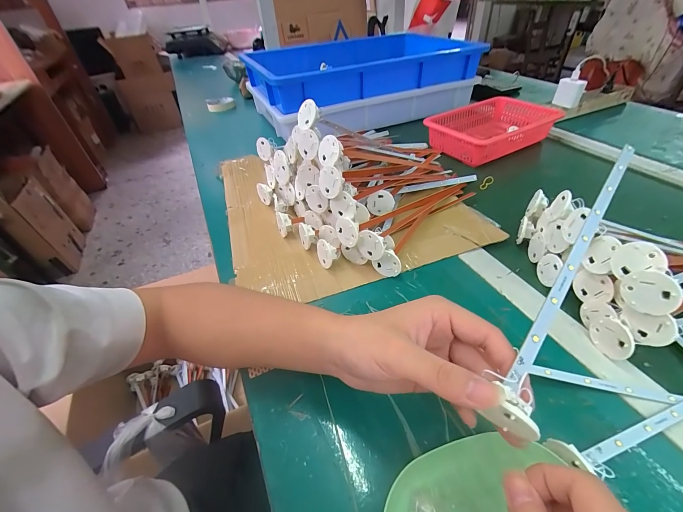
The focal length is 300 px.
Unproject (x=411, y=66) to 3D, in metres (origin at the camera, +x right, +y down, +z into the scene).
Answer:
(0.166, -0.451, 0.721)

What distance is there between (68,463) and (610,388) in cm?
44.5

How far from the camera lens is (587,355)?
0.295m

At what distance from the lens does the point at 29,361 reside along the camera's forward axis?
216 mm

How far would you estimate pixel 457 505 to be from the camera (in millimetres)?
220

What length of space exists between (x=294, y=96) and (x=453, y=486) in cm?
72.3

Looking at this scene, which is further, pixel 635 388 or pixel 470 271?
pixel 470 271

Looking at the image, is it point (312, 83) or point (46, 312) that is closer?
point (46, 312)

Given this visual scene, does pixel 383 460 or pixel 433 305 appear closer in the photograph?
pixel 433 305

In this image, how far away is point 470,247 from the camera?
16.42 inches

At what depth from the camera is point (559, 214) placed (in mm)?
357

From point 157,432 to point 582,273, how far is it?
1.914 ft

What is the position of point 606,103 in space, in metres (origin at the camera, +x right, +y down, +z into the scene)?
(0.673, -0.388, 0.772)

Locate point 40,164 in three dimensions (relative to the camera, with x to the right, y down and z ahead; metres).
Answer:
(-1.915, -0.587, 1.940)

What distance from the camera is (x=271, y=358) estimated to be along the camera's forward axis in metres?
0.268

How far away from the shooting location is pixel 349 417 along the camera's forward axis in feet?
0.902

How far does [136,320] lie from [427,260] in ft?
1.110

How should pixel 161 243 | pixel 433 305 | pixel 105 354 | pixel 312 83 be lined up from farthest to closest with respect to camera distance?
pixel 161 243 > pixel 312 83 > pixel 105 354 > pixel 433 305

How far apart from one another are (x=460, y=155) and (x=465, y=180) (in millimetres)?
129

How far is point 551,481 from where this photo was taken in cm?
15.8

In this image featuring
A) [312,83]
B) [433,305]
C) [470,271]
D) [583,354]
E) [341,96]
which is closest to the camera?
[433,305]

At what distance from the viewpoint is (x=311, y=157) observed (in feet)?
1.350

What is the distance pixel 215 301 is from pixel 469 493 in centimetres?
26.3
